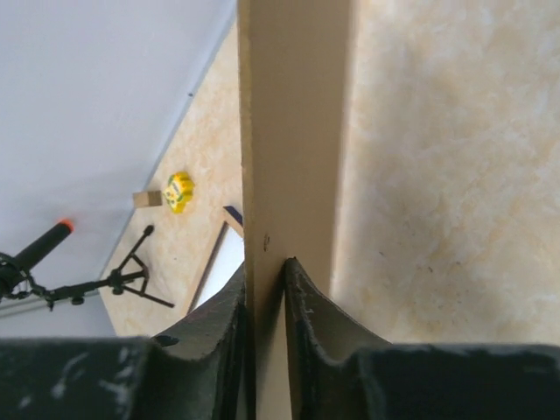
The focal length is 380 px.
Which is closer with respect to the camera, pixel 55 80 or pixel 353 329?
pixel 353 329

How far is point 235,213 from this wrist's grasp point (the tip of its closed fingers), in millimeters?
438

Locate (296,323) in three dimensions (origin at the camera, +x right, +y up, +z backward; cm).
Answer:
(0.4, -2.6, -8.8)

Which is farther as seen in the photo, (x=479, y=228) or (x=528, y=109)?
(x=479, y=228)

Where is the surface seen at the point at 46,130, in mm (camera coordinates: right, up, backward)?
(-363, 123, -585)

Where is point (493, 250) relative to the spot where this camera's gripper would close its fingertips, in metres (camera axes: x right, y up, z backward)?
(0.206, -0.017, -0.207)

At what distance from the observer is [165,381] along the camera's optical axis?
3.8 centimetres

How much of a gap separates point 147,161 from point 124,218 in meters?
0.187

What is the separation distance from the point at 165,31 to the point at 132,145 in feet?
0.756

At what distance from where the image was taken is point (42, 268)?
0.854m

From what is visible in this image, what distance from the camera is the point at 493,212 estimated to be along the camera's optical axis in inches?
13.89

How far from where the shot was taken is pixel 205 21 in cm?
57.2

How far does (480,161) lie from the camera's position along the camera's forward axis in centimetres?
35.7

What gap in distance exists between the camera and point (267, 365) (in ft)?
0.395

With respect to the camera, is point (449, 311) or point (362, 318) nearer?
point (449, 311)

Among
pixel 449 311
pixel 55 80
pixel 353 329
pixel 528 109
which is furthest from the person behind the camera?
pixel 55 80

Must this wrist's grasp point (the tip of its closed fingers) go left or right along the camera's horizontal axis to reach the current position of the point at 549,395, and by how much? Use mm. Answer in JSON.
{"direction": "right", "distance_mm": 26}

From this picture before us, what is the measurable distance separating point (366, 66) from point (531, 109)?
17.5cm

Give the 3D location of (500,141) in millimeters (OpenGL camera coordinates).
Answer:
(202, 63, -344)

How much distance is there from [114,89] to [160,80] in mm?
74

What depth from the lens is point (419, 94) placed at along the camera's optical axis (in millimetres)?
390

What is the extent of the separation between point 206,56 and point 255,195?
578 mm

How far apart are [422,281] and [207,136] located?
1.323 ft

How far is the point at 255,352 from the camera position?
0.360ft

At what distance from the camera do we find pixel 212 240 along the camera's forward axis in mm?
618

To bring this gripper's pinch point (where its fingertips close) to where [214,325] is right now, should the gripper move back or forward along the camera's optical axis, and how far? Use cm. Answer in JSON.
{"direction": "back", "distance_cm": 6.7}

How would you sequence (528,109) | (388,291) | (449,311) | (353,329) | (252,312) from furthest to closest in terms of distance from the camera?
(388,291) → (449,311) → (528,109) → (252,312) → (353,329)
